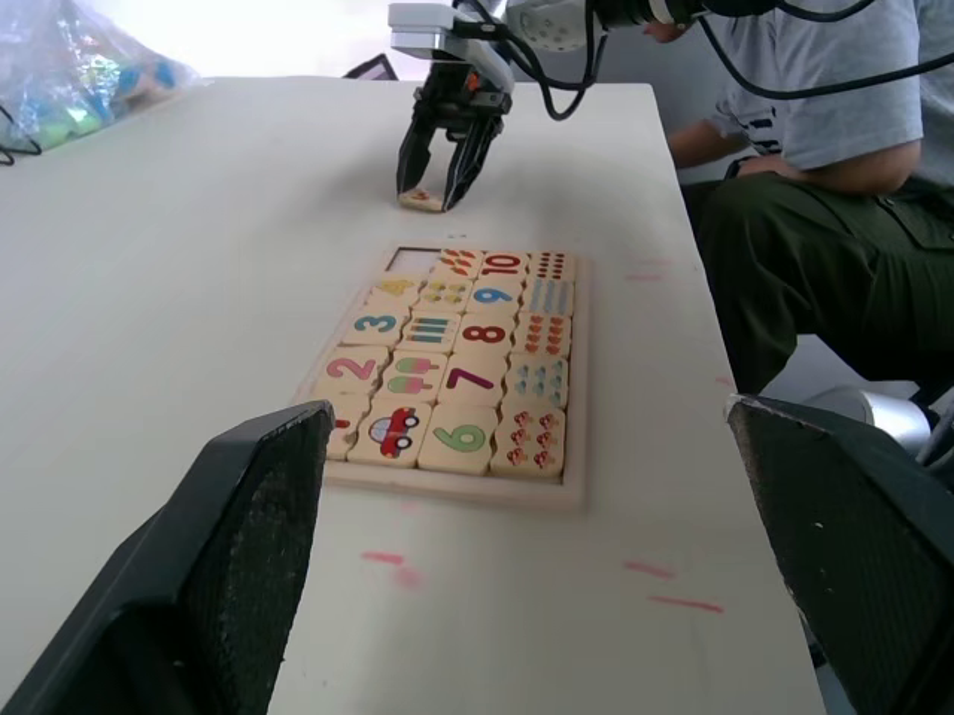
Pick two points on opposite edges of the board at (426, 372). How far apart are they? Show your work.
True size ~ 12.7 cm
Endpoints: (314, 365), (586, 383)
Size in pixels = sqrt((586 - 314)**2 + (383 - 365)**2) = 273 px
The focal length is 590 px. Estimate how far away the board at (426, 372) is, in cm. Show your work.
Depth = focal length * true size / size in pixels = 590 * 12.7 / 273 = 27.4 cm
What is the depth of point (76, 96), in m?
0.589
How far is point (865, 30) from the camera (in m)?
0.757
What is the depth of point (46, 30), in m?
0.602
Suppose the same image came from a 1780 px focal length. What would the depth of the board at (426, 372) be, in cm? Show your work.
Depth = focal length * true size / size in pixels = 1780 * 12.7 / 273 = 82.8 cm
